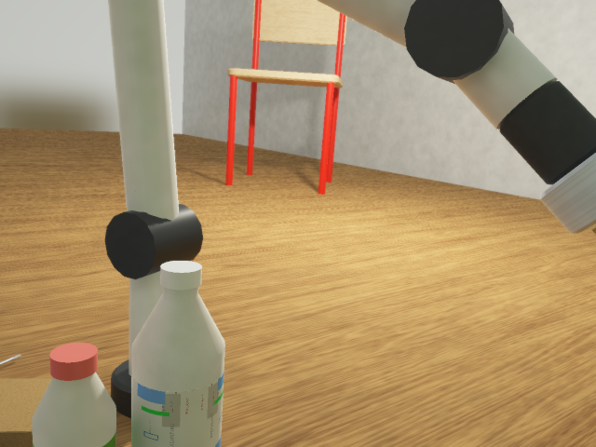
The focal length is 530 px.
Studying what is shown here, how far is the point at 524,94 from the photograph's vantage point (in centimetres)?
35.2

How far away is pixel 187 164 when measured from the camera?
9.071ft

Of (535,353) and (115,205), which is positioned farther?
(115,205)

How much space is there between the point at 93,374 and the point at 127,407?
0.20 meters

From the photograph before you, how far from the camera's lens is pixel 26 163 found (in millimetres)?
2358

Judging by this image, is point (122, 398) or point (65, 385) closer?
point (65, 385)

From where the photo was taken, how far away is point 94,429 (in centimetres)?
35.1

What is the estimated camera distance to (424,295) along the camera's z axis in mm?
988

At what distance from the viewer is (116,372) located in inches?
22.26

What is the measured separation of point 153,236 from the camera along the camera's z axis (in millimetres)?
496

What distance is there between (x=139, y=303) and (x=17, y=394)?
0.492 ft

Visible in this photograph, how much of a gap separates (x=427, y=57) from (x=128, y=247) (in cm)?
32.4

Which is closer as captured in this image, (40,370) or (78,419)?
(78,419)

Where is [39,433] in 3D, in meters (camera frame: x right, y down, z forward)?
(-0.169, 0.137, 0.345)

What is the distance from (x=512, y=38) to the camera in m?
0.36

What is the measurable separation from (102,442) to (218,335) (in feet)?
0.34

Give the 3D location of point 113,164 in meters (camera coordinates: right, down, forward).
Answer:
(-0.891, -0.285, 2.544)
